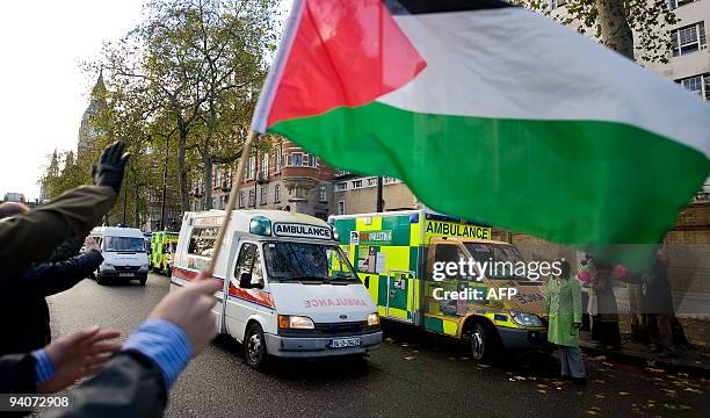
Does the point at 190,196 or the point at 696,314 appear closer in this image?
the point at 696,314

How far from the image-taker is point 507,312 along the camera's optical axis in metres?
8.16

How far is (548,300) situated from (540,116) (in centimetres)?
683

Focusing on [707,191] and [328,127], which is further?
[707,191]

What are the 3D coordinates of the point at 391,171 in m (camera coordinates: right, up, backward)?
(0.20, 0.21, -2.43)

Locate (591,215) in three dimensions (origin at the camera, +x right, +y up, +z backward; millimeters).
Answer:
(1012, -27, -1898)

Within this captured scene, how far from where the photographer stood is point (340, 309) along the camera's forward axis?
281 inches

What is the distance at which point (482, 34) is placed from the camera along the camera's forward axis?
226 cm

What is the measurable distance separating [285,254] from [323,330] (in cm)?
171

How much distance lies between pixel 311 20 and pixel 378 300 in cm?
928

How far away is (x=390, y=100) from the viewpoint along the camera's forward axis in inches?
96.1

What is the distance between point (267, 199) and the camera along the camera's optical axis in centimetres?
4641

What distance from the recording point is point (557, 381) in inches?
293

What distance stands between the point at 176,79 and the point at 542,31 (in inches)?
1021

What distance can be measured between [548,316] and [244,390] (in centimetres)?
579

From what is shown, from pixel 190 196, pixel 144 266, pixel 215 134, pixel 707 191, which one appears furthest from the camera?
pixel 190 196

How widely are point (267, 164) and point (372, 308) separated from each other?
40939 millimetres

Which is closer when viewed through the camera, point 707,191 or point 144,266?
point 707,191

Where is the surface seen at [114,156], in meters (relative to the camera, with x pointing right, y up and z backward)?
(-1.11, 0.24, -2.04)

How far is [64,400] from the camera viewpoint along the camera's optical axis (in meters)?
3.29

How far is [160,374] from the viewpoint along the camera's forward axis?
115 cm

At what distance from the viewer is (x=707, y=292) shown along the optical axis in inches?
549

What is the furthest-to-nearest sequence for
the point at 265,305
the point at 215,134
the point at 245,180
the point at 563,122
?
1. the point at 245,180
2. the point at 215,134
3. the point at 265,305
4. the point at 563,122
